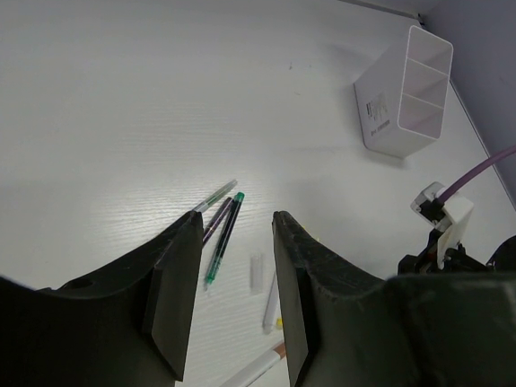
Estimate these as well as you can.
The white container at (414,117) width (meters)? I'd say 0.15 m.
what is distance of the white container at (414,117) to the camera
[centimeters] 57 cm, roughly.
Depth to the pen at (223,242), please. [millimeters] I'd estimate 390 mm.
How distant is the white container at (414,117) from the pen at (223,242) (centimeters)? It comes to 39 cm.
